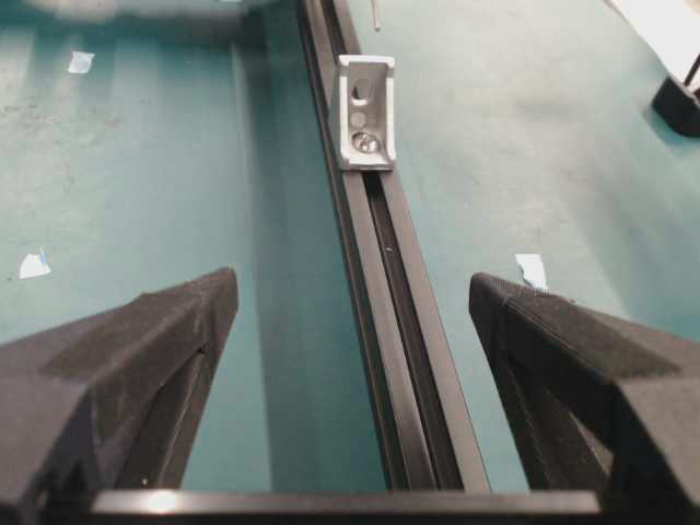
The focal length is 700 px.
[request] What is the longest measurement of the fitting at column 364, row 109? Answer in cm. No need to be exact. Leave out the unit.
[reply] 4
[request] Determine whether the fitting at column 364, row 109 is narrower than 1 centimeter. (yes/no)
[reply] No
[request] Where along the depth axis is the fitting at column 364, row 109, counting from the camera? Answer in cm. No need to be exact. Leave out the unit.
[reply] 25
